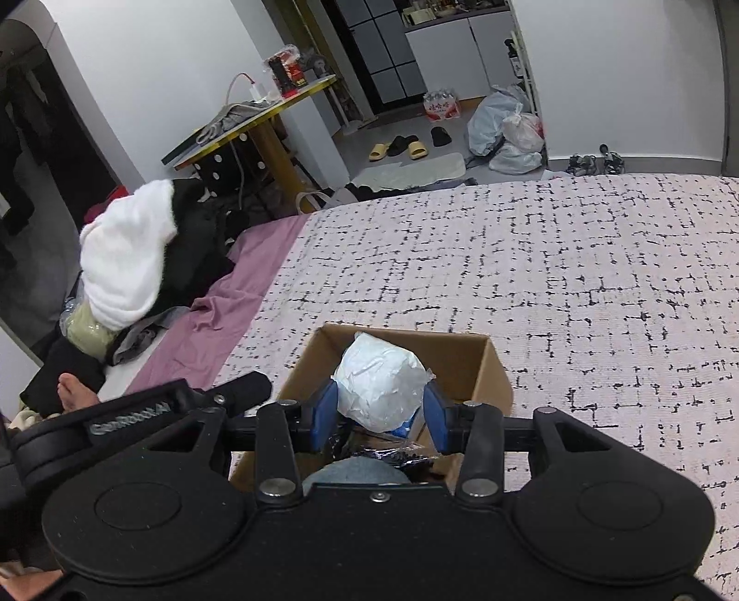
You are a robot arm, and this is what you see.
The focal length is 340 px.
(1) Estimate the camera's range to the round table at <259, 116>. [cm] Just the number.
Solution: 69.5
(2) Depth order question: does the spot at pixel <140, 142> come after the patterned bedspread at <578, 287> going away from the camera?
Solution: Yes
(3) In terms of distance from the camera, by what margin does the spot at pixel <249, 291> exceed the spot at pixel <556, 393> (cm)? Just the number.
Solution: 35.7
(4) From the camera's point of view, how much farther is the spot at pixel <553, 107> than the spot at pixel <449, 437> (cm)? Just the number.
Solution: 101.0
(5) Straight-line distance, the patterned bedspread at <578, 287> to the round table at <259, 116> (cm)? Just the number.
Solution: 75.3
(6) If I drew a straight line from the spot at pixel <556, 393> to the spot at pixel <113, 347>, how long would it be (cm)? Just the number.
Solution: 87.5
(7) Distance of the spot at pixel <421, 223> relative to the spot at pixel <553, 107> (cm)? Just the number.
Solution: 108.1
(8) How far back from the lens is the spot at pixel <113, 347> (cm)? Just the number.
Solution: 63.9
